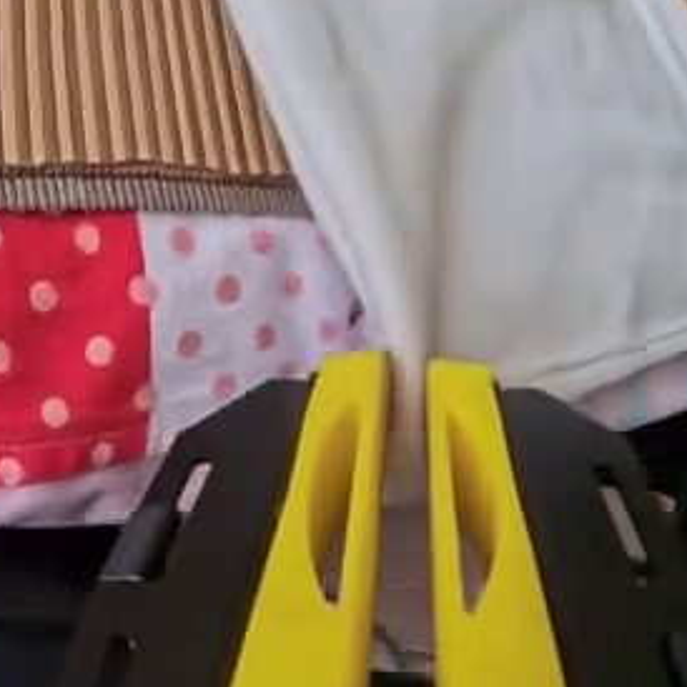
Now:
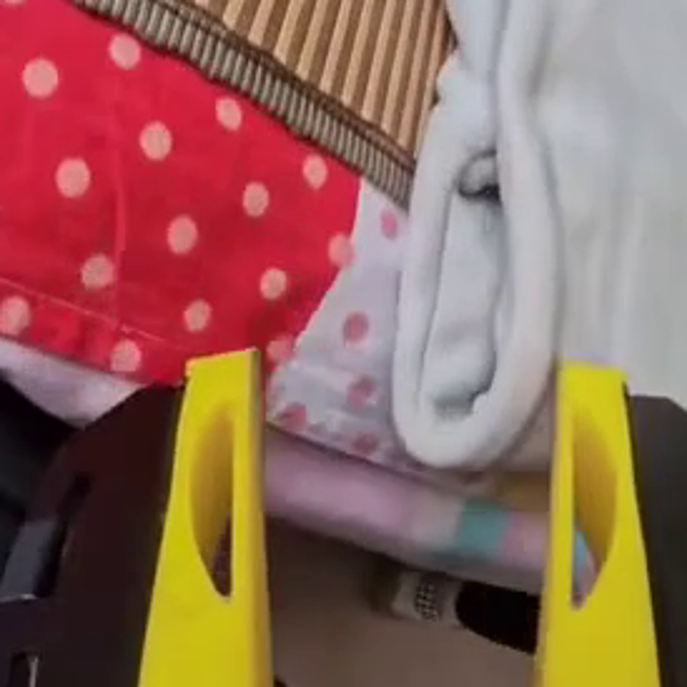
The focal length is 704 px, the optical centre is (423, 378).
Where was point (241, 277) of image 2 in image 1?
[68, 360]
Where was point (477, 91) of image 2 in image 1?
moved
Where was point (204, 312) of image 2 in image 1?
[58, 405]
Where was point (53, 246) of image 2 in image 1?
out of view
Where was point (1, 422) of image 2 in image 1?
out of view
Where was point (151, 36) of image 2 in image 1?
out of view
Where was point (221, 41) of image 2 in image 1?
out of view
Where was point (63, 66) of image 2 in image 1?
out of view
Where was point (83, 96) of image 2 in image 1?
out of view
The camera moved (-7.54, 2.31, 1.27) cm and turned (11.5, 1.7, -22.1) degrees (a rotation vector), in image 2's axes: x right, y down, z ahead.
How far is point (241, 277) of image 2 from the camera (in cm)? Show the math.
In image 1: (68, 360)
Lens distortion: too large to triangulate
Depth ≈ 22.7 cm
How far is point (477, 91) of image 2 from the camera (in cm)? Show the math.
In image 1: it moved, so can't triangulate
Depth ≈ 27.6 cm
